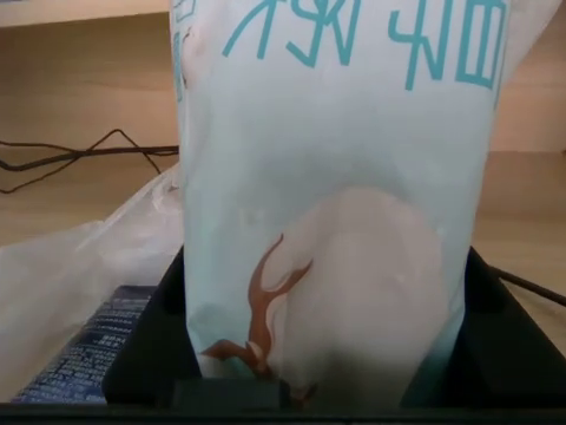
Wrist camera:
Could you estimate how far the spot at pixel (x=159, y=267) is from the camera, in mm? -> approx. 242 mm
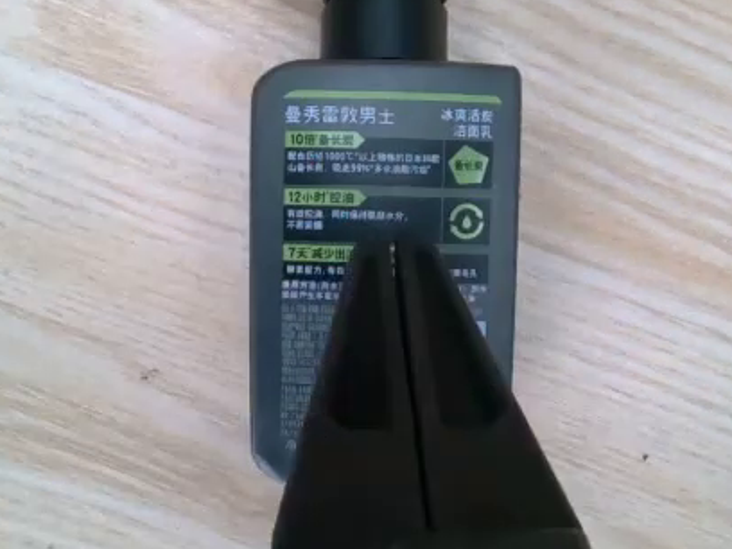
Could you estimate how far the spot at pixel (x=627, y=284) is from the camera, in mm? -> approx. 186 mm
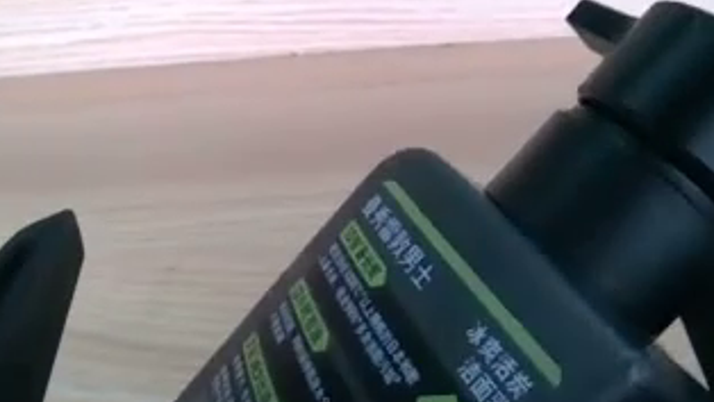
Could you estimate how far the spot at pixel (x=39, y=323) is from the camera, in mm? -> approx. 100 mm
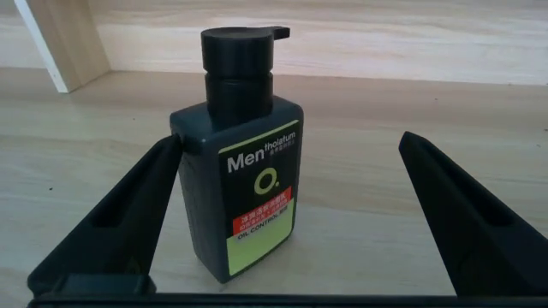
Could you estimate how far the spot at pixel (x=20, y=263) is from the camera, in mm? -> approx. 198 mm
